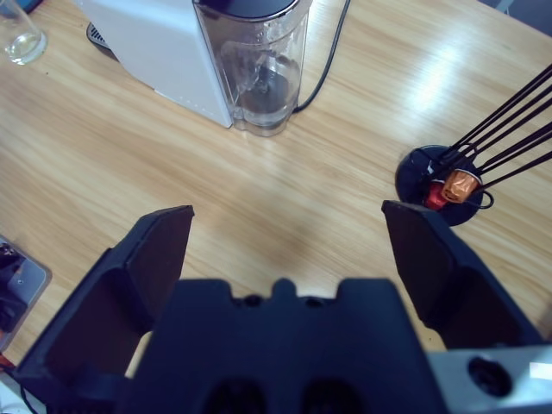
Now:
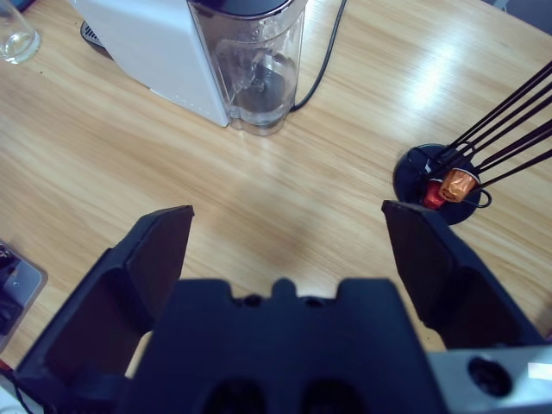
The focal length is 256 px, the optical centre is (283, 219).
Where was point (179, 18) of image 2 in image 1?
[185, 20]
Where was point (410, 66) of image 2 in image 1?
[413, 68]
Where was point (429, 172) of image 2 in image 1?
[431, 173]
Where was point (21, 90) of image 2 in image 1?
[28, 90]
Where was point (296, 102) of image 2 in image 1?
[299, 103]
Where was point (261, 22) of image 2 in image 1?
[266, 25]
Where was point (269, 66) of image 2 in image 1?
[272, 68]
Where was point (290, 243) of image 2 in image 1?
[292, 243]
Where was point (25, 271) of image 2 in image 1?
[30, 269]
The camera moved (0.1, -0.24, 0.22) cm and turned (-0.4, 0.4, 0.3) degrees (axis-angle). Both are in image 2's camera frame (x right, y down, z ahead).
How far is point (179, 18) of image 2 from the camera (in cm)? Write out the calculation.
Same point in image 1: (185, 20)
Lens distortion: small
Corrected for the turn = (185, 20) rotated by (0.4, -0.4, -0.3) degrees = (181, 17)
Disparity in x = 181 - 179 = 2 px, too small to triangulate
Estimated depth ≈ 20.5 cm
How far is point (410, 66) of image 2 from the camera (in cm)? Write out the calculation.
Same point in image 1: (413, 68)
Lens distortion: small
Corrected for the turn = (413, 68) rotated by (0.4, -0.4, -0.3) degrees = (410, 65)
Disparity in y = 65 - 66 = -1 px, too small to triangulate
Estimated depth ≈ 37.9 cm
